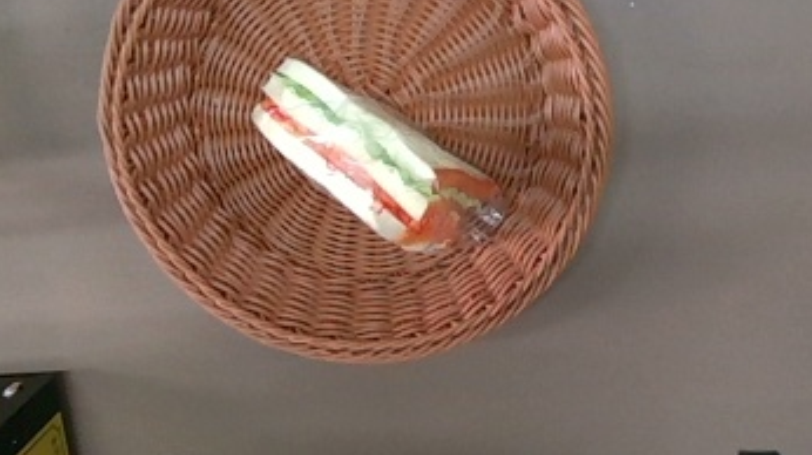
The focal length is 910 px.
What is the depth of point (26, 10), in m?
0.565
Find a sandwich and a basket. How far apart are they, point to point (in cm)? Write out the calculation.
Sandwich: pixel (374, 155), depth ~ 48.4 cm
Basket: pixel (195, 29), depth ~ 54.7 cm
Difference across the image ~ 14.0 cm
Depth difference = 54.7 - 48.4 = 6.3 cm
Total distance = sqrt(difference across the image**2 + depth difference**2) = sqrt(14.0**2 + 6.3**2) = 15.4 cm
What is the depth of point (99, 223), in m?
0.593
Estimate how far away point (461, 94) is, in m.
0.563
